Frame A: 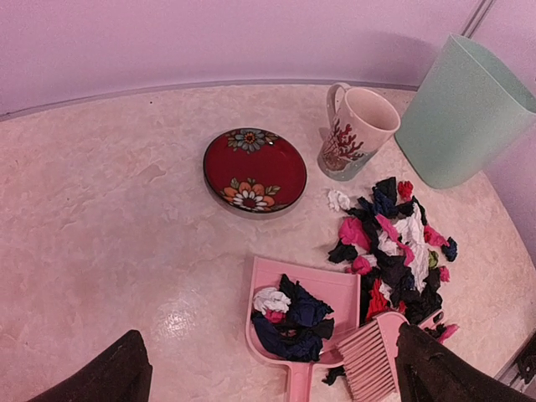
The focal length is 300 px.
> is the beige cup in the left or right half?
right
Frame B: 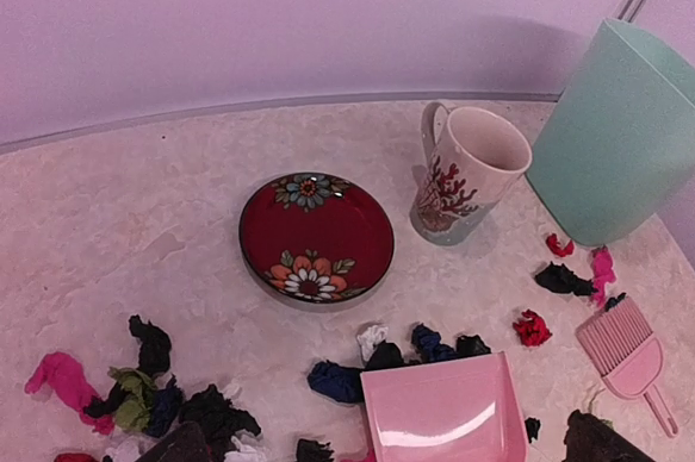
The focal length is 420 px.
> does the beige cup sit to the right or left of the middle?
right
